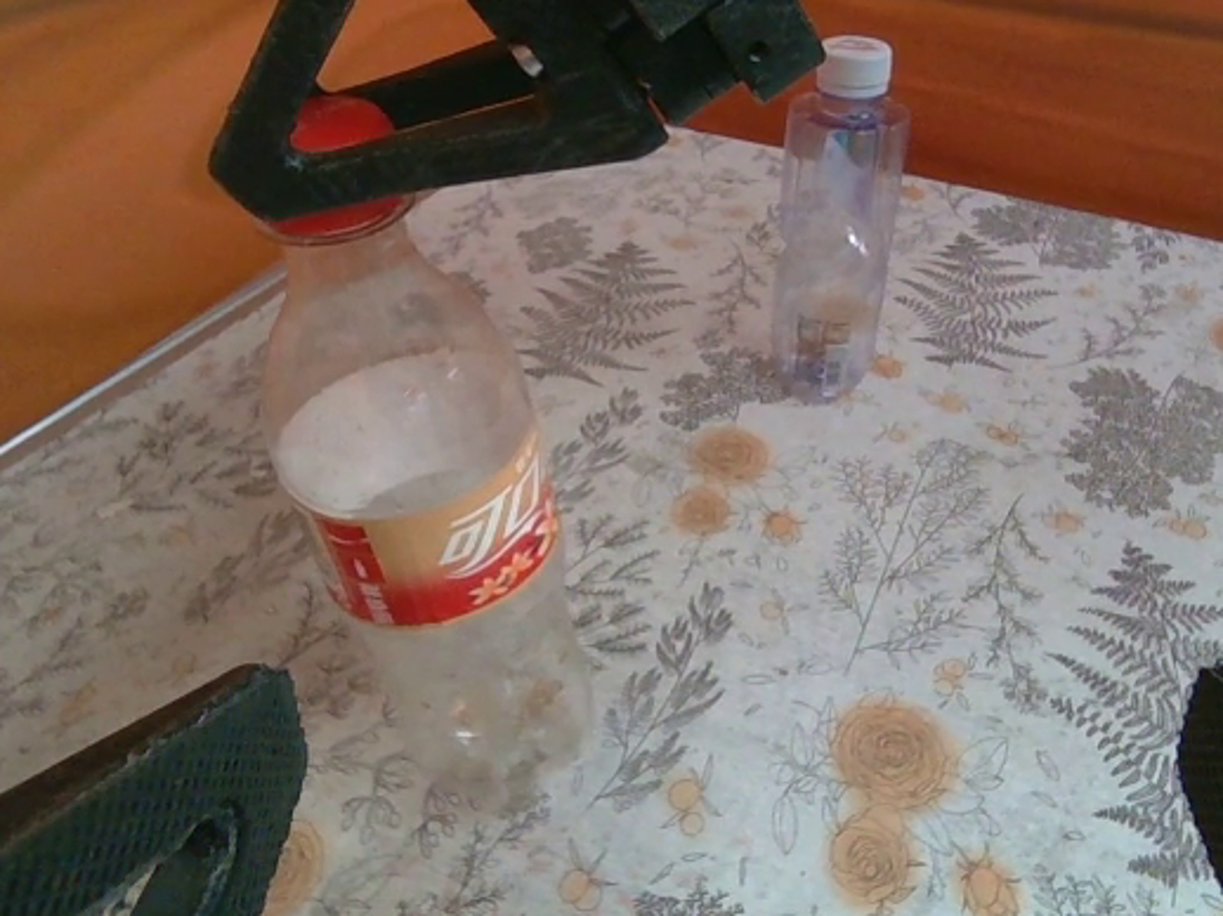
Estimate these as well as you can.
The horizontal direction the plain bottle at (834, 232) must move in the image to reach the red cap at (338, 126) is left.
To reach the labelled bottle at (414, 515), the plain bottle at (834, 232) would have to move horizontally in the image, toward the left.
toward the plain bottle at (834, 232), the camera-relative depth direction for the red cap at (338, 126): farther
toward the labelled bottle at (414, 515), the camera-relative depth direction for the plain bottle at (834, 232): closer
